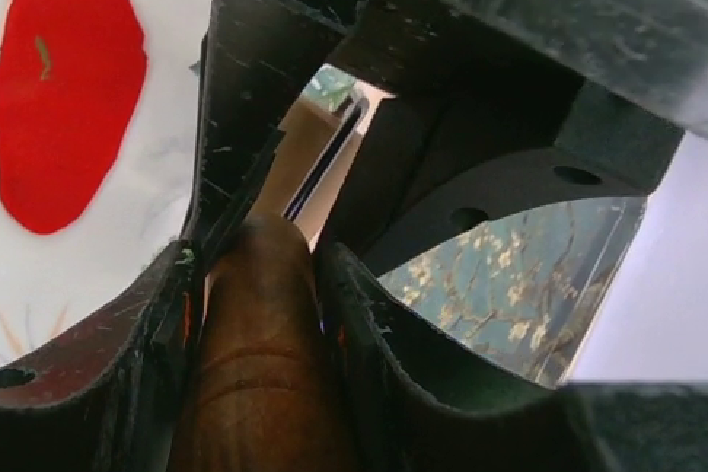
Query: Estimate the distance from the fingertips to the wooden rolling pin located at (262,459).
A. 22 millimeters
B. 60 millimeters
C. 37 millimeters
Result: B.
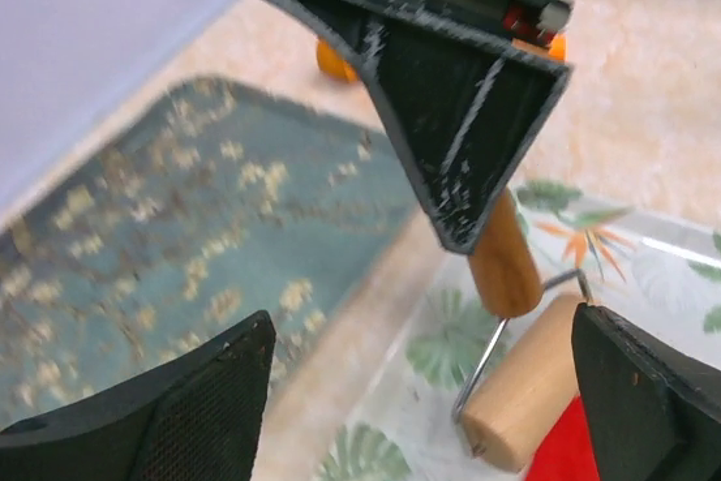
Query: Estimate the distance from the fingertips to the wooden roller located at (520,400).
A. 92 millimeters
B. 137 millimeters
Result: B.
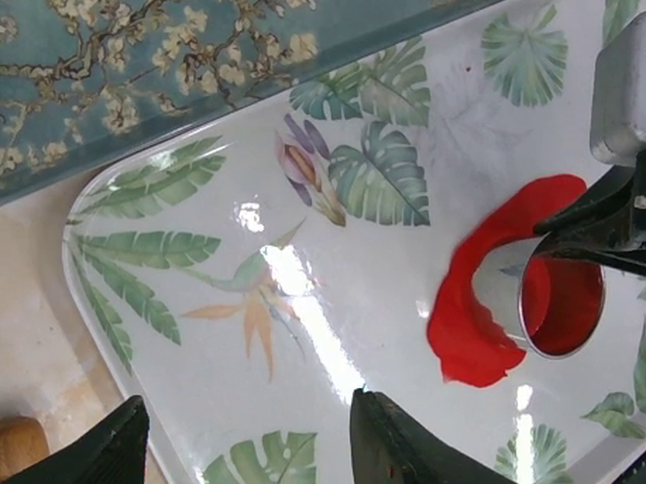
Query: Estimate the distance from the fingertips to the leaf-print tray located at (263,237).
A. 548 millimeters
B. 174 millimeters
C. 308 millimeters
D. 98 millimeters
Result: B.
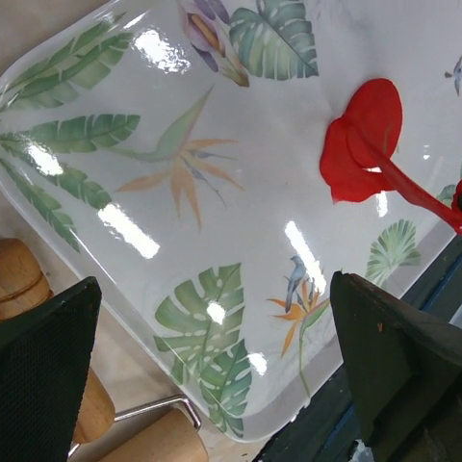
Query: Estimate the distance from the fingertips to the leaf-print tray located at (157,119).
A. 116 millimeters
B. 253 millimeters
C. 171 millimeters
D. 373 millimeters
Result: A.
